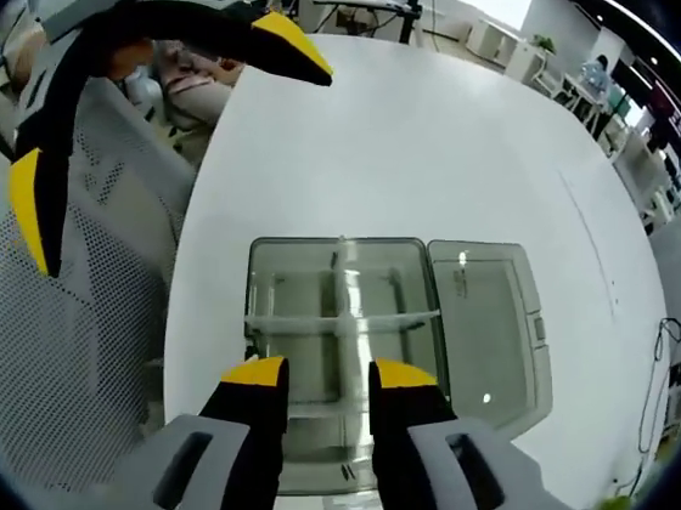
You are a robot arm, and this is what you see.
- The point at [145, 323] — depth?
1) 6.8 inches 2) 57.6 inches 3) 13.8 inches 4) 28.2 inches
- 1)
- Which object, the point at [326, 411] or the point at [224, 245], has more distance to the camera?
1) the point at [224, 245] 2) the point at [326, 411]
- 1)
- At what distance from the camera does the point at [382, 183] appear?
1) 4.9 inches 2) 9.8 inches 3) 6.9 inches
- 2)
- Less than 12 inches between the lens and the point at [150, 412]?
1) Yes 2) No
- 1)
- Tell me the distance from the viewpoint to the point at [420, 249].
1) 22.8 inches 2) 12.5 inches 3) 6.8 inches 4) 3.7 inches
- 3)
